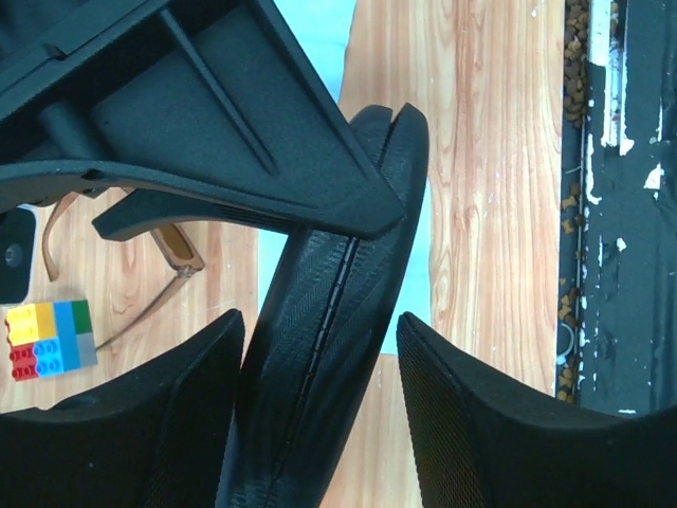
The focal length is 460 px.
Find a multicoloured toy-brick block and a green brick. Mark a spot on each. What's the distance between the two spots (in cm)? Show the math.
Multicoloured toy-brick block: at (49, 327), depth ~ 39.8 cm
Green brick: at (79, 306), depth ~ 43.3 cm
Gap across the image ~ 1.8 cm
Depth gap = 43.3 - 39.8 = 3.5 cm
Total distance = sqrt(gap across the image**2 + depth gap**2) = sqrt(1.8**2 + 3.5**2) = 3.9 cm
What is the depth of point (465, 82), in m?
0.321
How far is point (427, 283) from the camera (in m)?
0.328
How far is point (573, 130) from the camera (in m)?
0.297
